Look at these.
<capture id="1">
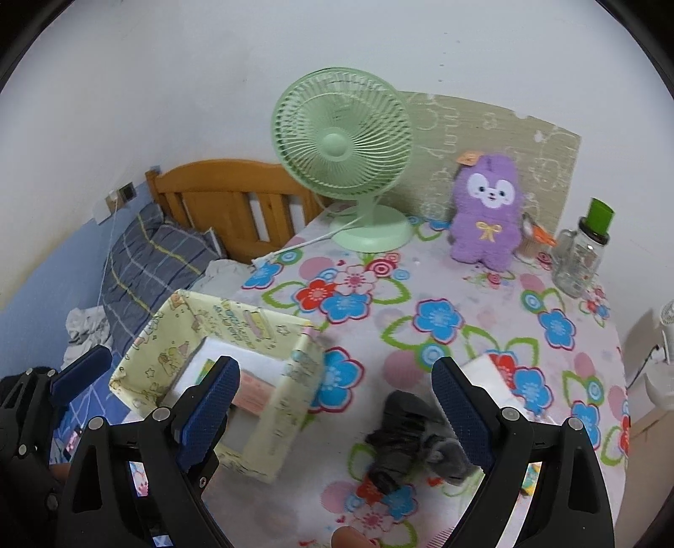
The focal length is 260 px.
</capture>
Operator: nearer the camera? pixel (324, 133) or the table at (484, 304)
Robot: pixel (324, 133)
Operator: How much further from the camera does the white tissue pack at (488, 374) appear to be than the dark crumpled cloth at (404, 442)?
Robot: roughly 1.6 in
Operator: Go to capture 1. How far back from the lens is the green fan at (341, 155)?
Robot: roughly 12.6 in
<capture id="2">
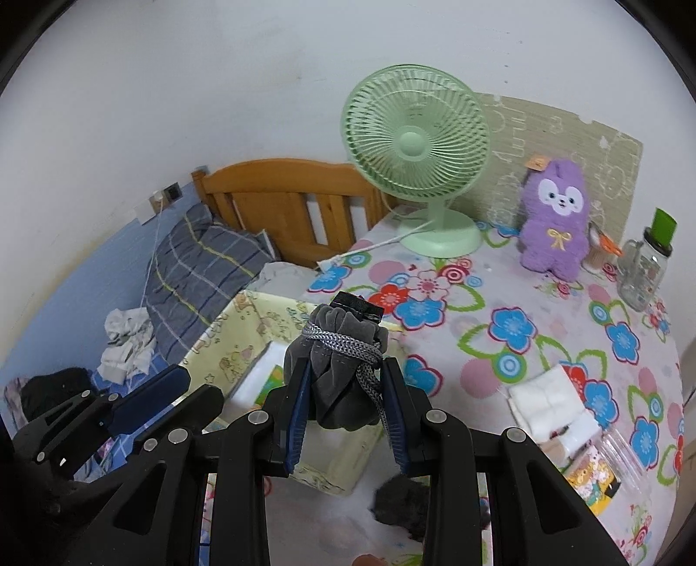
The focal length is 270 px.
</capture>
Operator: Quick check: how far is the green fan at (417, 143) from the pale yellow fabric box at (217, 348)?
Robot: roughly 13.7 in
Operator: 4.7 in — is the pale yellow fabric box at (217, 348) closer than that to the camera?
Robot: no
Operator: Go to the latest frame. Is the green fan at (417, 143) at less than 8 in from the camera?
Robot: no
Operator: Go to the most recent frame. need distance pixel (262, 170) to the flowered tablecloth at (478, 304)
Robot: roughly 29.3 in
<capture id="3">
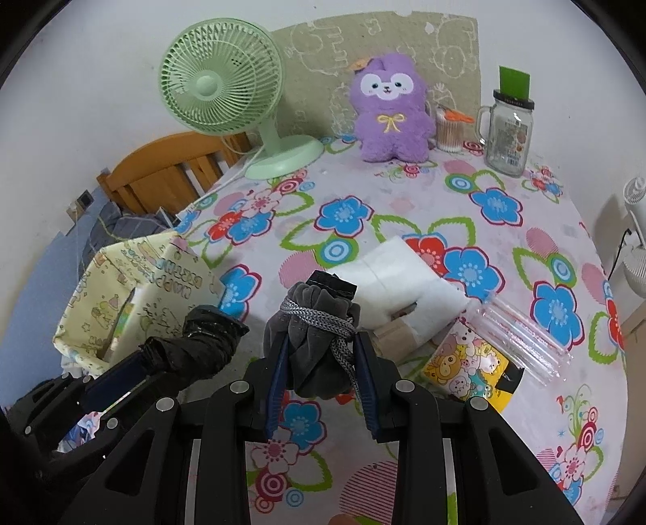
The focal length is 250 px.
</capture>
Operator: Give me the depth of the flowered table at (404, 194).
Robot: roughly 12.5 in
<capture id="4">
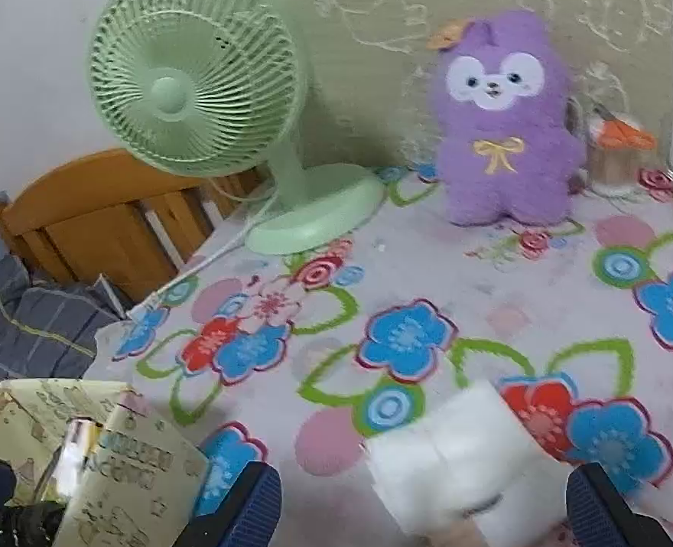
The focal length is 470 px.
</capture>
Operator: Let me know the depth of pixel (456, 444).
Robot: roughly 9.5 in
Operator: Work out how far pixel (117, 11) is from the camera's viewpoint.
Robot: roughly 13.1 in
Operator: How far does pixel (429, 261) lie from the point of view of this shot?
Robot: roughly 16.4 in
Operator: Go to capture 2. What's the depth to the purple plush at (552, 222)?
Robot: roughly 13.1 in
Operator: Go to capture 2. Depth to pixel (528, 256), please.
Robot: roughly 15.1 in
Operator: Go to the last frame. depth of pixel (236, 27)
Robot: roughly 12.9 in
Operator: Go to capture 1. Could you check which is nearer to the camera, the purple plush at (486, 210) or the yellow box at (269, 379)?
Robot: the yellow box
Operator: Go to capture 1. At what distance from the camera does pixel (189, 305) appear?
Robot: roughly 11.8 in
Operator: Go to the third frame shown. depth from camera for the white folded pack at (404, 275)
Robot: roughly 8.3 in
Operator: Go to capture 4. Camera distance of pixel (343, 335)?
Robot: roughly 14.8 in
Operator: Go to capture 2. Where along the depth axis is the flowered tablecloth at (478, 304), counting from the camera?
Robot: roughly 14.1 in
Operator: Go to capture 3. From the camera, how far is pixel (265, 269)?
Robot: roughly 11.2 in
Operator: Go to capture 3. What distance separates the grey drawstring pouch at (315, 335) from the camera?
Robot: roughly 4.2 in
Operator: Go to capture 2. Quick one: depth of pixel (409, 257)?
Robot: roughly 18.4 in
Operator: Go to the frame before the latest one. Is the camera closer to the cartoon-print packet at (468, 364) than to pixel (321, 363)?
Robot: no
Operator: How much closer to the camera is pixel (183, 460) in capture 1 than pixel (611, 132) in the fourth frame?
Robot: 11.9 in
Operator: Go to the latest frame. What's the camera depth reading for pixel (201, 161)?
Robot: roughly 16.4 in
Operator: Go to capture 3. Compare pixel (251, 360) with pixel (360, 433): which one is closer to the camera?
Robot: pixel (360, 433)
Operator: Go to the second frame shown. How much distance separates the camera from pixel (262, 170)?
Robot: roughly 30.1 in
